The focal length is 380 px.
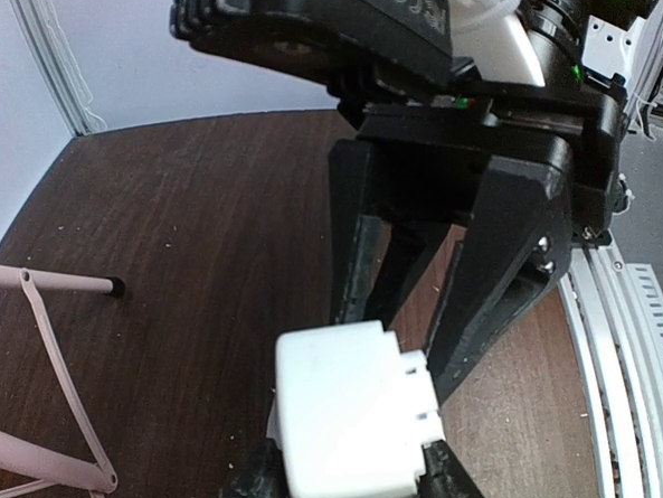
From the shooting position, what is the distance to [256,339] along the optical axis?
0.975 feet

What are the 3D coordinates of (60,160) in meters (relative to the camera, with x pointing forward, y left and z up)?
(0.513, 0.456, 0.152)

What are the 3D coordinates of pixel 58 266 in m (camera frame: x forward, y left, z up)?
(0.364, 0.321, -0.018)

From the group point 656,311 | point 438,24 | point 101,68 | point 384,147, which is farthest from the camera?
point 101,68

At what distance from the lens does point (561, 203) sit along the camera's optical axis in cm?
8.6

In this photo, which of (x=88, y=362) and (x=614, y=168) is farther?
(x=88, y=362)

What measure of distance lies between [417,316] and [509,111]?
8.91 inches

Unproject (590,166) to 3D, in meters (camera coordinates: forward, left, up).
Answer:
(0.089, -0.074, 0.025)

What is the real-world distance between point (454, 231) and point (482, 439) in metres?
0.19

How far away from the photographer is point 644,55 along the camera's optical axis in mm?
401

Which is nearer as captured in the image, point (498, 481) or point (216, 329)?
point (498, 481)

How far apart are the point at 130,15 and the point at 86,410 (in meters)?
0.55

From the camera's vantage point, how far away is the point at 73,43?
1.570 ft

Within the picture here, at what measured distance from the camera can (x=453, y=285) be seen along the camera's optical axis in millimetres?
98

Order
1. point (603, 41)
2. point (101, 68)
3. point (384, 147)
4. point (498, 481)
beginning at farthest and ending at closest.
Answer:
1. point (101, 68)
2. point (603, 41)
3. point (498, 481)
4. point (384, 147)

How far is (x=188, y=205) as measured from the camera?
40.5 cm

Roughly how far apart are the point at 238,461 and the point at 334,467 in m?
0.22

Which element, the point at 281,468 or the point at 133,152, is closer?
the point at 281,468

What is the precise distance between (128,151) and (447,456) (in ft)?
1.86

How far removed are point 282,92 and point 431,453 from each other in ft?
1.90

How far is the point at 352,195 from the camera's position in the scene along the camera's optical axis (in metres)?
0.12

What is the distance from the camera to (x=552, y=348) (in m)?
0.27

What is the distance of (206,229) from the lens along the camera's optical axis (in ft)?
1.24
